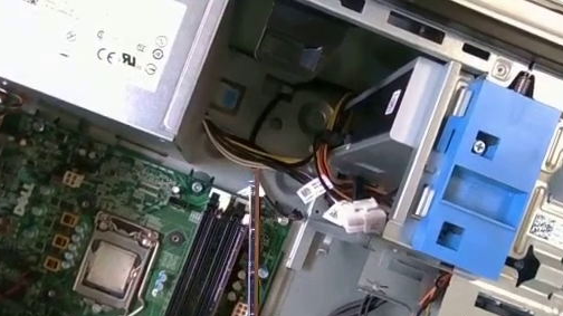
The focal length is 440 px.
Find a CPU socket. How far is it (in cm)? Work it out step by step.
Position in the image: (113, 275)
Opposite edges: (105, 304), (132, 223)
Span in the image = sqrt((132 - 105)^2 + (304 - 223)^2) = 85 px
Actual span ≈ 6.6 cm
Distance from the camera = focal length * actual span / span in the image = 440 * 6.6 / 85 = 34.2 cm
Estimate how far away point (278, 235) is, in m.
0.348
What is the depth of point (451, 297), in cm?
20.4
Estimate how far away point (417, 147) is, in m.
0.200
